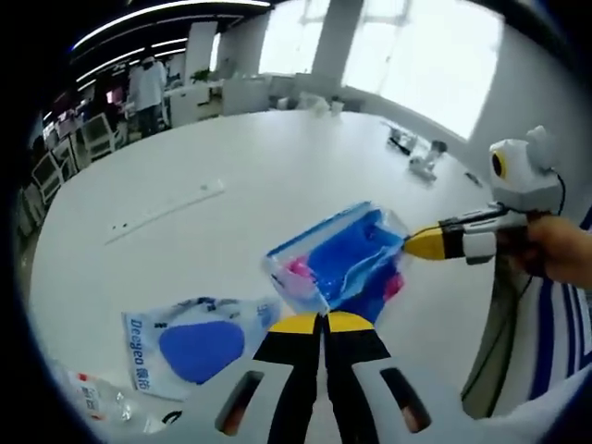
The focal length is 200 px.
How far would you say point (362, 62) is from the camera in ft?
5.996

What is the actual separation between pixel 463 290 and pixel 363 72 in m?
2.690

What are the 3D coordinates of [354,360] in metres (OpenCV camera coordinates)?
(0.015, 0.051, 0.063)

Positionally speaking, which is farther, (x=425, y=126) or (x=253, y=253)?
(x=425, y=126)

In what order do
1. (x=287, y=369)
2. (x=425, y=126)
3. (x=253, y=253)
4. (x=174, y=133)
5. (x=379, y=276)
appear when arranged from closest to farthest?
(x=287, y=369), (x=379, y=276), (x=253, y=253), (x=174, y=133), (x=425, y=126)

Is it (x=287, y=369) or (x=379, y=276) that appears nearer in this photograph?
(x=287, y=369)

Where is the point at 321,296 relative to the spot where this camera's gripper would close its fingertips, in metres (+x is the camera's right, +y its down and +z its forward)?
(0.006, -0.005, 0.002)

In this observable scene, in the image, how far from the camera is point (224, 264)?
262 mm

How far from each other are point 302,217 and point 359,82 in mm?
2567

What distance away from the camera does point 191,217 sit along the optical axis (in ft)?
1.008

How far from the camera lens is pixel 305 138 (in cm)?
65.9

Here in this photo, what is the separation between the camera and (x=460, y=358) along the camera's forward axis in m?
0.203

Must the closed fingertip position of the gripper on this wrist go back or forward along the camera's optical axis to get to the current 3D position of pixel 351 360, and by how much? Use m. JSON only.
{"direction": "back", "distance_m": 0.061}

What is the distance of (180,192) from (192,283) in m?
0.227

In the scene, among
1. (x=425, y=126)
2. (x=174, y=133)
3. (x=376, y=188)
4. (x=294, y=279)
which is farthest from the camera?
(x=425, y=126)

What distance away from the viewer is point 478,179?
38.87 inches

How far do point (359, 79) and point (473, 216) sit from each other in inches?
105.76

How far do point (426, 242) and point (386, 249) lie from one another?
0.131ft

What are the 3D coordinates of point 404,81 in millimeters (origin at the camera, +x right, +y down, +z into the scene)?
(1034, -1699, 1637)

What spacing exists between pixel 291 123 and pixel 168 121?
2.423 metres

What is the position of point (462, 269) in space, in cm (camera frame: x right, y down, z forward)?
(33.1, 9.4, 34.7)

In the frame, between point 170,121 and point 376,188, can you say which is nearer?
point 376,188

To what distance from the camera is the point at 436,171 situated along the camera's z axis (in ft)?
2.496

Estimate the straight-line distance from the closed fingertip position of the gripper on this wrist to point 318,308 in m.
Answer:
0.006

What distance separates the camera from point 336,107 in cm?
105.5

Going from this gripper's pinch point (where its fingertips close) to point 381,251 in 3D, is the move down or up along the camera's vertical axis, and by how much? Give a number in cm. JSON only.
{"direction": "up", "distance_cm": 2.9}

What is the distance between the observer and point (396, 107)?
5.981 feet
